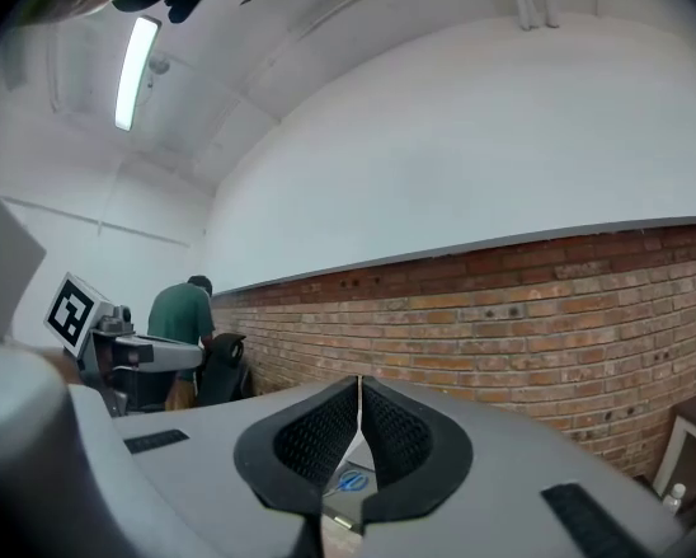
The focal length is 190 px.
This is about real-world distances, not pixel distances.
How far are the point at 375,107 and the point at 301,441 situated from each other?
1.335m

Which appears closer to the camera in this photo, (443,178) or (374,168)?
(443,178)

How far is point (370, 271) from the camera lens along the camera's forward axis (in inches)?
35.96

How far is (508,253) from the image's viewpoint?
558 mm

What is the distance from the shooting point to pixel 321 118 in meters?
1.169

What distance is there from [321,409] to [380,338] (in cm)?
79.5

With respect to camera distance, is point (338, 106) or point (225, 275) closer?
point (338, 106)

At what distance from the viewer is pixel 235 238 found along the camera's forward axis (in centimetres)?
167.1

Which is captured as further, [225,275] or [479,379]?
[225,275]

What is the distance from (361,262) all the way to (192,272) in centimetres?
277.1

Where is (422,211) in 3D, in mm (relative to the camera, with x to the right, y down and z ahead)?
(268, -247, 646)

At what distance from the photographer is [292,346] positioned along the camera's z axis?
1.185 metres

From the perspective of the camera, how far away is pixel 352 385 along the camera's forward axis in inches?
3.94

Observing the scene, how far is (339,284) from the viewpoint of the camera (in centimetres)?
101.7

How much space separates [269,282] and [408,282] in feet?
2.976

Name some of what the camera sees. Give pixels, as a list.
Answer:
- scissors [351,478]

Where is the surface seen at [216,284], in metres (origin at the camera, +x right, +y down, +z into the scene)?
(-1.403, 0.054, 1.859)

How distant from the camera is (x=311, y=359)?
106.7cm
